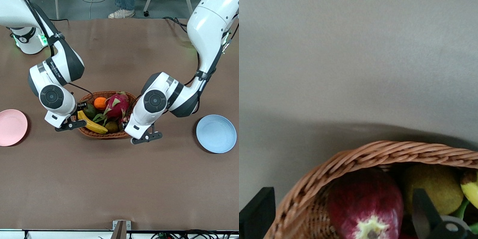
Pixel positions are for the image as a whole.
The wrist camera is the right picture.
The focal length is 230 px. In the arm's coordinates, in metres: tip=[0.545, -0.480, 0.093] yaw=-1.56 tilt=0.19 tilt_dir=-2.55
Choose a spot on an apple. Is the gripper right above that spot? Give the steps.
Apple: at (365, 218)
Going straight down, the gripper lands at: (339, 148)
Offset right in the picture ≈ 0.017 m
Offset up in the picture ≈ -0.027 m
Picture right, in the arm's axes = (cos(yaw), sin(yaw)) = (cos(-1.56), sin(-1.56)) = (0.011, -1.000)
Picture up, in the arm's axes = (-sin(yaw), cos(yaw)) = (1.000, 0.011)
Move = offset right * picture right + offset up * picture up = 0.017 * (0.011, -1.000) + (-0.027) * (1.000, 0.011) = (-0.027, -0.017) m
New position = tip + move = (0.545, -0.480) + (-0.027, -0.017) = (0.518, -0.497) m
Length of the move = sqrt((-0.027)^2 + (-0.017)^2) = 0.032 m
Lined up (within 0.02 m)? 0.032 >= 0.02, so no
